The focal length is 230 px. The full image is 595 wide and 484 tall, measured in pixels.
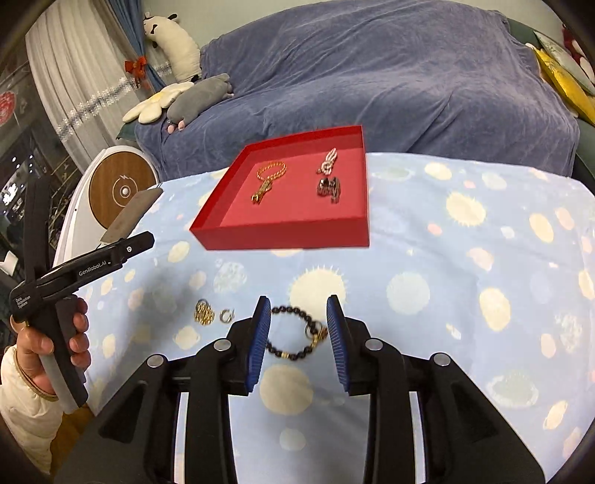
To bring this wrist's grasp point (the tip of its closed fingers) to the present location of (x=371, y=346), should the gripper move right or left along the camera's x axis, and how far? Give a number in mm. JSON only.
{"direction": "right", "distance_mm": 26}

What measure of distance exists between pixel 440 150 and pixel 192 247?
78.9 centimetres

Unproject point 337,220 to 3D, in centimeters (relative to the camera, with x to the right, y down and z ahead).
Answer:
(4.0, -2.2, 22.9)

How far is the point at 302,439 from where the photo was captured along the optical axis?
14.4cm

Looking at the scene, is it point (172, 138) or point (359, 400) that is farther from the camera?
point (172, 138)

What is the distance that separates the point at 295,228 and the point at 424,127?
2.189 ft

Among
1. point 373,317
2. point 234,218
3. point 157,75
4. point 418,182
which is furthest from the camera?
point 157,75

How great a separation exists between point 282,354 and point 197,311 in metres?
0.13

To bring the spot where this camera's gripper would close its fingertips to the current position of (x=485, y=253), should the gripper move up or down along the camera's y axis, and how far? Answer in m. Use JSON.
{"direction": "up", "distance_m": 0.023}

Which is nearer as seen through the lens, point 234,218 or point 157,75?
point 234,218

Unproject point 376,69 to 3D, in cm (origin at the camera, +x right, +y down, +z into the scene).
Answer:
(35.4, -77.0, 76.6)

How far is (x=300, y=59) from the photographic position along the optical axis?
897 millimetres

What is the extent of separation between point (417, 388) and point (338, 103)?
827 mm

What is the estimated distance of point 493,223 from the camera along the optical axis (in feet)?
0.71

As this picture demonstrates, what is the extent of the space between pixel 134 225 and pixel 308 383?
1.800 ft

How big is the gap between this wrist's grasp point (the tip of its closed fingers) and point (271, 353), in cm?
11.2

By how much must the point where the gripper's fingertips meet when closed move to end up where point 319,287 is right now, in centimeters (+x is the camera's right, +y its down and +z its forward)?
(2.3, 1.2, 11.4)

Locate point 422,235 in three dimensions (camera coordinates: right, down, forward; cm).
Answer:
(14.8, -0.7, 24.3)

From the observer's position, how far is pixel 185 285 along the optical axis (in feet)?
0.99

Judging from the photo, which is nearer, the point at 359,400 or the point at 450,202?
the point at 359,400

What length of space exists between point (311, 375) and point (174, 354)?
0.17m

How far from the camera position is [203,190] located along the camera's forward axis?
469 millimetres

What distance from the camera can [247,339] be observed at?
0.08 metres

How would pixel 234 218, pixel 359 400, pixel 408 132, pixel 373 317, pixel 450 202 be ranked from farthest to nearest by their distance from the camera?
1. pixel 408 132
2. pixel 234 218
3. pixel 450 202
4. pixel 373 317
5. pixel 359 400

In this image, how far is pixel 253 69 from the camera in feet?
3.55

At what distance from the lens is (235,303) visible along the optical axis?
0.847ft

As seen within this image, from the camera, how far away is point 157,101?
1.01 metres
